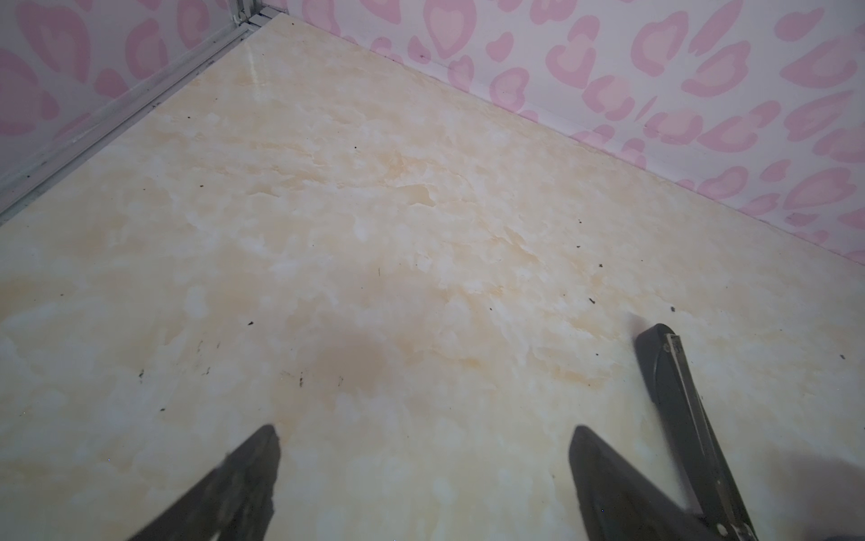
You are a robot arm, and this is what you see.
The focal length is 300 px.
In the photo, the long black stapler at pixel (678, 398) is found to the right of the gripper.
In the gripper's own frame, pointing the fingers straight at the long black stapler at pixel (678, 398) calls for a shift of 9 inches to the right and 5 inches down.
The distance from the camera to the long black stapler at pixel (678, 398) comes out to 10 inches.
